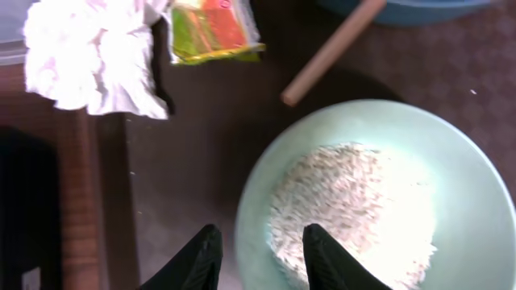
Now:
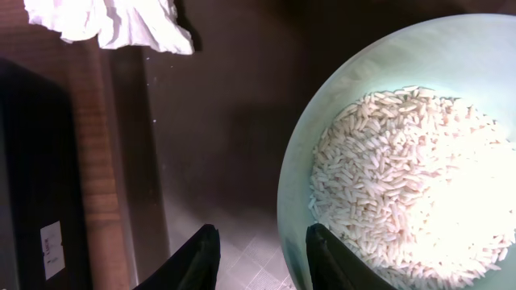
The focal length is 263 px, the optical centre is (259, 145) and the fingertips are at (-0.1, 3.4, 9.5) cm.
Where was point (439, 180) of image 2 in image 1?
[367, 217]
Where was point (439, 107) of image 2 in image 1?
[367, 158]
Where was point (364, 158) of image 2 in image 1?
[310, 200]
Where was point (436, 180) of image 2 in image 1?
[365, 217]
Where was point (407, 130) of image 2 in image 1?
[342, 177]
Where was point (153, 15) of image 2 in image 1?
[135, 88]
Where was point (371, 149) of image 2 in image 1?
[315, 193]
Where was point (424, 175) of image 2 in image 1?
[355, 213]
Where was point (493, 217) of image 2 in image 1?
[410, 246]
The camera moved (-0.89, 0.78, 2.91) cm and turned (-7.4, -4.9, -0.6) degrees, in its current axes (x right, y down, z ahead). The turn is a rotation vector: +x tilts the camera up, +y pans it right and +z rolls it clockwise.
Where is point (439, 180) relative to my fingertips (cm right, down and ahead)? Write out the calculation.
In image 1: (367, 217)
Lens distortion: small
Corrected for the turn = (367, 217) rotated by (7.4, 4.9, 0.6) degrees = (390, 185)
Shift in x = 390 - 439 = -49 px
Pixels from centre = 390 - 259 = 131 px
Depth = (focal length * move right - pixels from centre * move ahead) / shift = (263 * (-0.89) - 131 * 2.91) / (-49) = (-234.07 - 381.21) / (-49) = -615.28 / (-49) = 12.6 cm
Right of the camera = (x - centre x) * depth / focal length = (439 - 259) * 12.6 / 263 = 8.6 cm
Down from the camera = (y - centre y) * depth / focal length = (180 - 145) * 12.6 / 263 = 1.7 cm
Offset = (right, down, depth) - fingertips = (8.6, 1.7, 12.6) - (-0.1, 3.4, 9.5) = (8.7, -1.7, 3.1) cm
Between the fingers? no
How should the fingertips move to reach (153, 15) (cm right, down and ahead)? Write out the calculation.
In image 1: (135, 88)
Lens distortion: small
Corrected for the turn = (135, 88) rotated by (7.4, 4.9, 0.6) degrees = (158, 53)
Shift in y = 53 - 15 = 38 px
Pixels from centre = 53 - 145 = -92 px
Depth = (focal length * move down - pixels from centre * move ahead) / shift = (263 * 0.78 - (-92) * 2.91) / 38 = (205.14 - (-267.72)) / 38 = 472.86 / 38 = 12.4 cm
Right of the camera = (x - centre x) * depth / focal length = (153 - 259) * 12.4 / 263 = -5.0 cm
Down from the camera = (y - centre y) * depth / focal length = (15 - 145) * 12.4 / 263 = -6.1 cm
Offset = (right, down, depth) - fingertips = (-5.0, -6.1, 12.4) - (-0.1, 3.4, 9.5) = (-4.9, -9.5, 2.9) cm
Between the fingers? no
